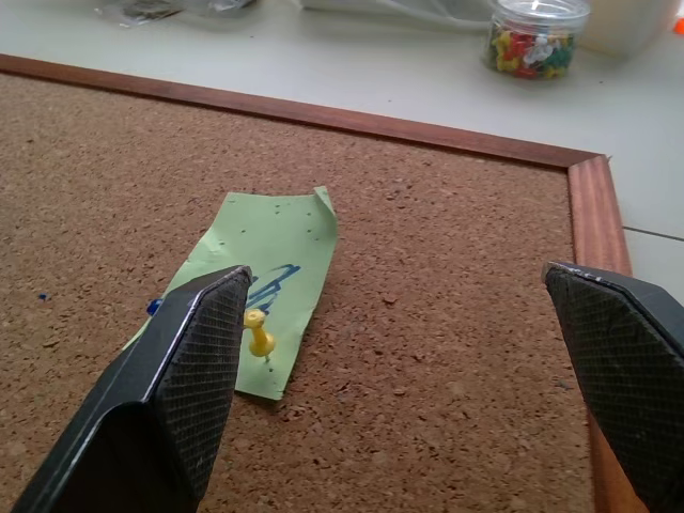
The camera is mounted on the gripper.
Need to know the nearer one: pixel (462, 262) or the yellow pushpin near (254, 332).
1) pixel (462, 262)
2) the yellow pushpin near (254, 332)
2
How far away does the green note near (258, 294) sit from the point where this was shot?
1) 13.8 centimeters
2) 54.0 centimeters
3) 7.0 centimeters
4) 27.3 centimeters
1
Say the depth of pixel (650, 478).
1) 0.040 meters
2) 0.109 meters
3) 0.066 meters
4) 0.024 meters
3
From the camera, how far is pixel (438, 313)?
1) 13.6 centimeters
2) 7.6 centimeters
1
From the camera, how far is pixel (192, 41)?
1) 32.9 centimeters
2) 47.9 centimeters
1
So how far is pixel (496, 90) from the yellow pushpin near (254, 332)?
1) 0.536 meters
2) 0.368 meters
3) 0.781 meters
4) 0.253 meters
4
